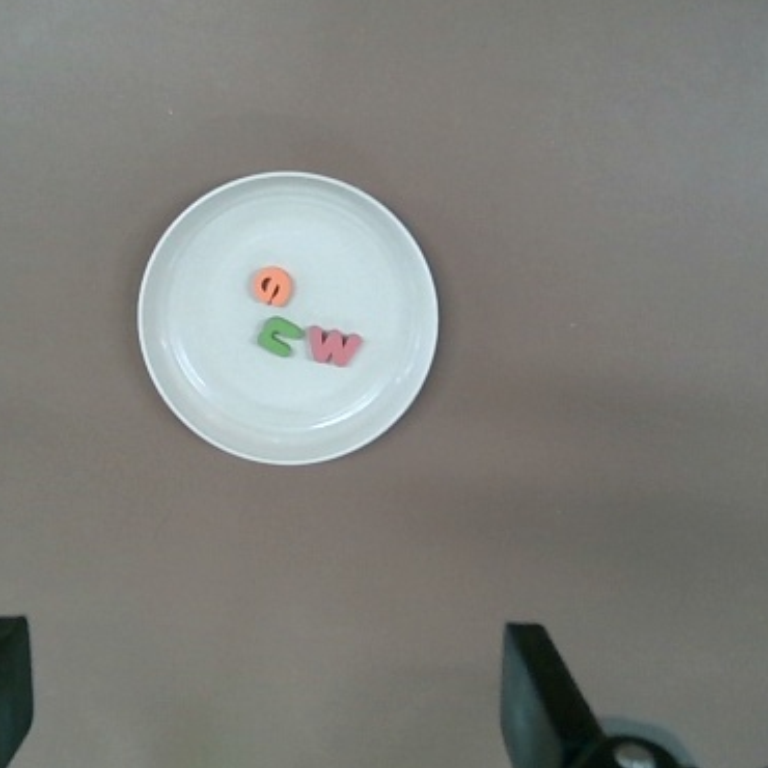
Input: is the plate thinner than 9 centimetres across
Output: No
